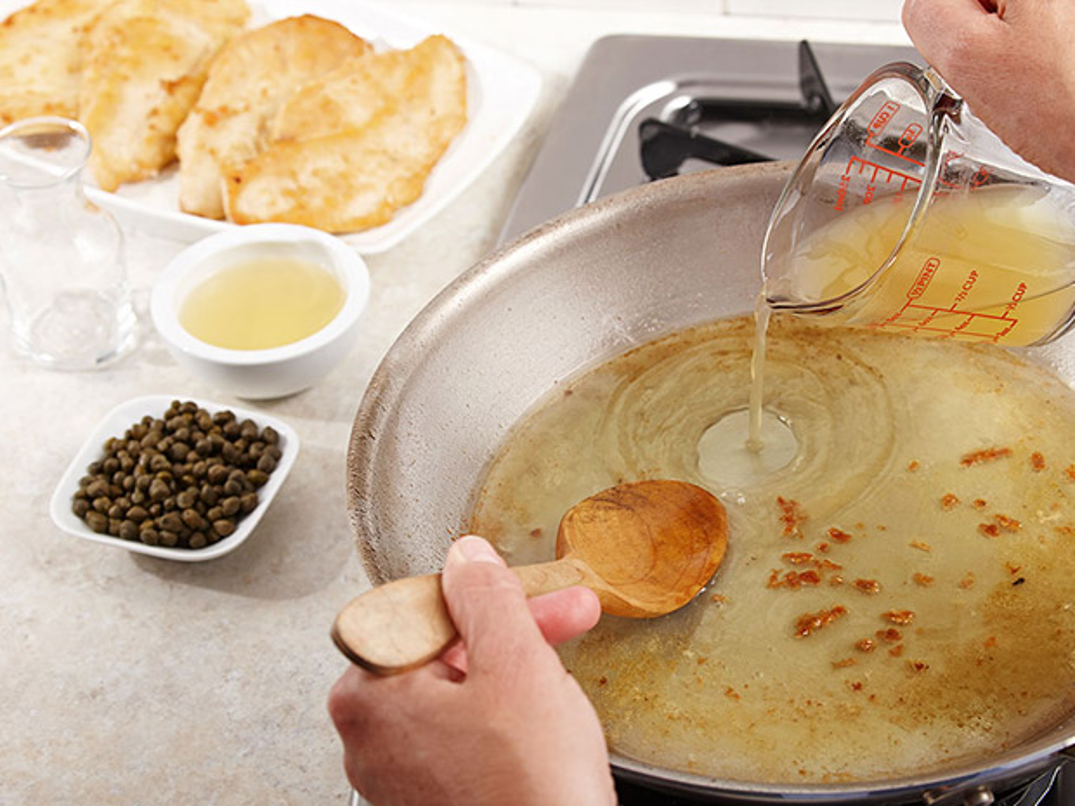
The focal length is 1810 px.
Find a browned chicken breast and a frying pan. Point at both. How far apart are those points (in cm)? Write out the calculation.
Browned chicken breast: at (356, 141), depth ≈ 84.2 cm
Frying pan: at (571, 335), depth ≈ 74.5 cm
Gap in the image plane ≈ 13.6 cm
Depth gap = 84.2 − 74.5 = 9.7 cm
Straight-line distance = √(gap in the image plane² + depth gap²) = √(13.6² + 9.7²) = 16.7 cm
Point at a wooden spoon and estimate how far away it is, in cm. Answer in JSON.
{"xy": [590, 552], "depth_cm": 64.5}
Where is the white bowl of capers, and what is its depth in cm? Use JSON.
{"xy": [175, 477], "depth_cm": 71.8}
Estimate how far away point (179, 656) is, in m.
0.692
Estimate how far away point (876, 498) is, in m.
0.688
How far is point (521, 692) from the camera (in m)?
0.512
